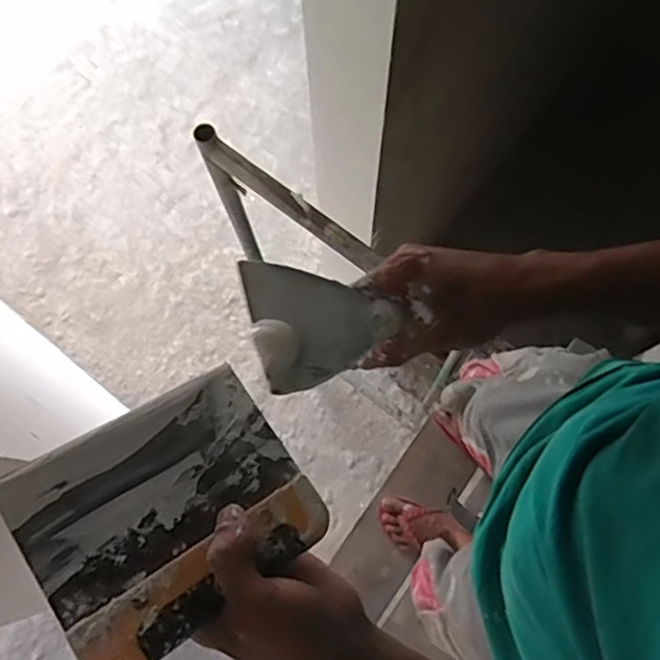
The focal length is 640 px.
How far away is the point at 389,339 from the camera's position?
16.70 inches

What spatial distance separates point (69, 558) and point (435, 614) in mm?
518

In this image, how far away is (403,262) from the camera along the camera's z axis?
0.41 metres

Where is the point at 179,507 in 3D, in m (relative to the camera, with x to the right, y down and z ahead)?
(-0.083, 0.098, 0.348)

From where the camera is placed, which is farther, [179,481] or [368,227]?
[368,227]

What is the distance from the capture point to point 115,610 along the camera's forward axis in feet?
1.01

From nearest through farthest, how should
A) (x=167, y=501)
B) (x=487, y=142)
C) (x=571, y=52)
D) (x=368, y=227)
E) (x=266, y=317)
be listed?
(x=167, y=501), (x=266, y=317), (x=571, y=52), (x=487, y=142), (x=368, y=227)

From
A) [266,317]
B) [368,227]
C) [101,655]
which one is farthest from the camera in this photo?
[368,227]

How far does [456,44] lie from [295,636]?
120.0cm

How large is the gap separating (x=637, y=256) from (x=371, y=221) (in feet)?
4.74

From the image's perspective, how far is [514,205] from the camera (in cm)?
172.2

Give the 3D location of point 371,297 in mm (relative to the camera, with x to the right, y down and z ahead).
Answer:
(28, -22, 429)

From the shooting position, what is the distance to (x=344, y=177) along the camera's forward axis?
1679 mm

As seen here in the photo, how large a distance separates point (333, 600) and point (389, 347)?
162 mm

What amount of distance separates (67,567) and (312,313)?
20.0cm

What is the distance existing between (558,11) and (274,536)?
3.694 ft

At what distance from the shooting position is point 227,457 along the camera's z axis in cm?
36.9

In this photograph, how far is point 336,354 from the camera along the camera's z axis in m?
0.40

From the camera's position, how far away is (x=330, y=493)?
2.71 meters

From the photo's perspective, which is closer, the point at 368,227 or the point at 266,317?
the point at 266,317

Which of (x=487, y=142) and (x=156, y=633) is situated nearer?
(x=156, y=633)

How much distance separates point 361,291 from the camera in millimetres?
428

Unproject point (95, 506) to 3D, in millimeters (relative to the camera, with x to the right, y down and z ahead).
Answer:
(-124, 94, 335)
